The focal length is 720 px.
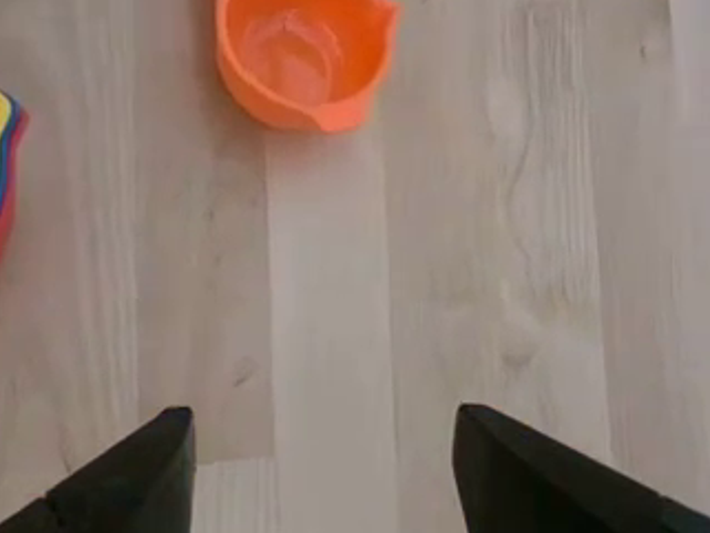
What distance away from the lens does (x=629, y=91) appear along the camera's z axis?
13.12 inches

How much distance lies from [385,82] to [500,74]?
0.052 meters

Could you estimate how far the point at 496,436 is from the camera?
0.095 metres

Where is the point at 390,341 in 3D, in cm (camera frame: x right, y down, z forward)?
(1.2, 2.9, 27.4)

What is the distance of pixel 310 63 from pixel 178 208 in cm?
7.4

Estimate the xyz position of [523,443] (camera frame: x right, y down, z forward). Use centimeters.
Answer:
(2.1, 2.2, 9.3)

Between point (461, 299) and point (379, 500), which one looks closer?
point (379, 500)

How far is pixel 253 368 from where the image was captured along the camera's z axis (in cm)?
25.3

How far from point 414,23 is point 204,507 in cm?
20.3

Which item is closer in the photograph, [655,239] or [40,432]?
[40,432]

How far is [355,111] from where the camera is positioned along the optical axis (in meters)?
0.244

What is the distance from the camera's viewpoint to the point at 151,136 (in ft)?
0.825

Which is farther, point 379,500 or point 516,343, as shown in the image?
point 516,343

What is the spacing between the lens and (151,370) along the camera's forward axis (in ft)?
0.785

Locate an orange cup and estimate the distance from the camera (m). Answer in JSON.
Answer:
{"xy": [301, 43], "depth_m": 0.272}

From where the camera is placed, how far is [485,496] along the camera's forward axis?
0.096m

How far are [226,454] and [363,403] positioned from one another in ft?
0.178

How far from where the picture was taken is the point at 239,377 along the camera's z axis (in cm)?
25.0
